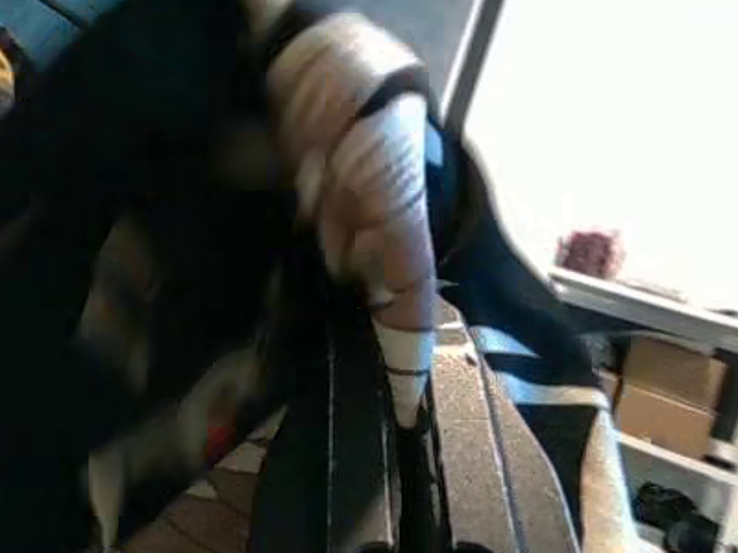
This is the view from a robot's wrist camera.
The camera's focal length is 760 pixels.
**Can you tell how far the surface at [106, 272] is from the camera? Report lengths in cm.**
Depth: 10.4 cm.

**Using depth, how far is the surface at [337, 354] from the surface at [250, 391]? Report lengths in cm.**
Around 2.9 cm.

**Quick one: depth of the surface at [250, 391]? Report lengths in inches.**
Looks like 4.1 in.

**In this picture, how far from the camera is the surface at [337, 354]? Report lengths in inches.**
Close to 3.1 in.

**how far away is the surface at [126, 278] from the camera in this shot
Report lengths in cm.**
10.5 cm, roughly.

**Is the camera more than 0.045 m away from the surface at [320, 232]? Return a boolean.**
True

